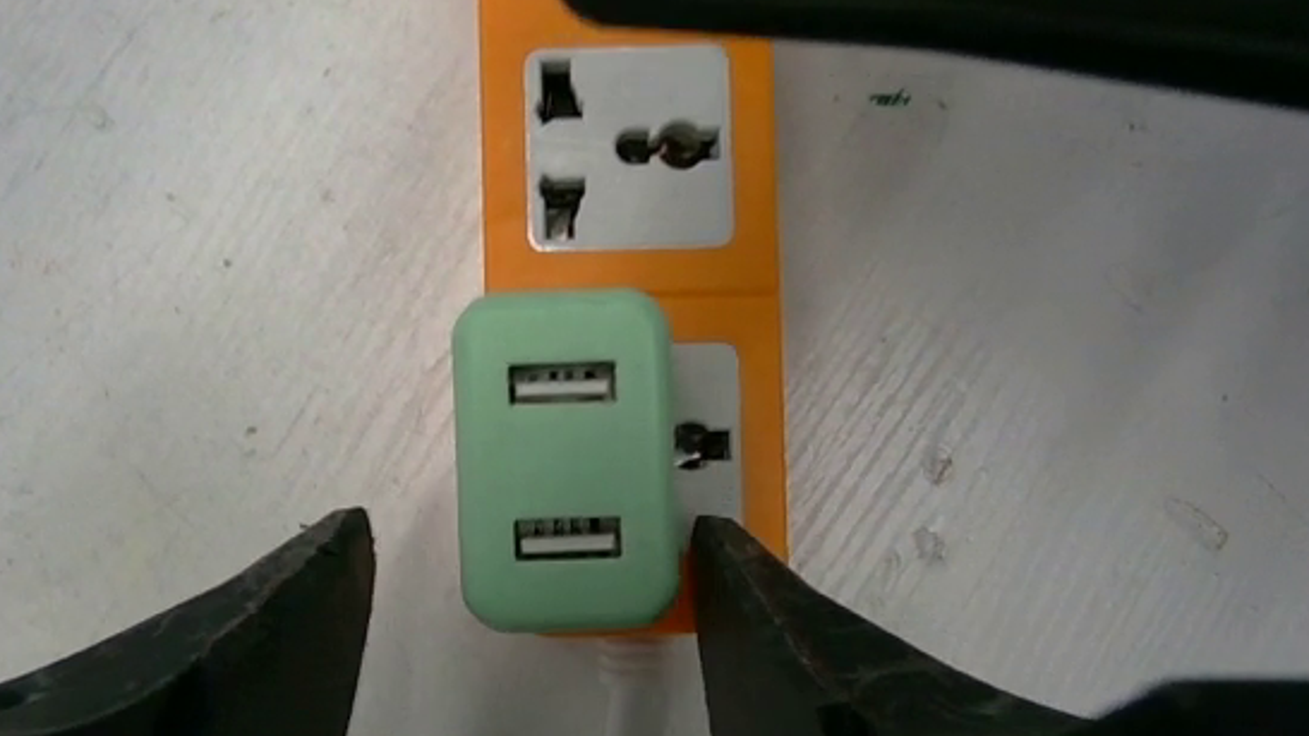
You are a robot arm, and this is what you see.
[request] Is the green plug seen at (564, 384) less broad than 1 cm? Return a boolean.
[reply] false
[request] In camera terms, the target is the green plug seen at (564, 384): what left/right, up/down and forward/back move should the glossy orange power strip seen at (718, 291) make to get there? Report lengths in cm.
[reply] 2.5 cm to the left, 1.7 cm down and 4.4 cm back
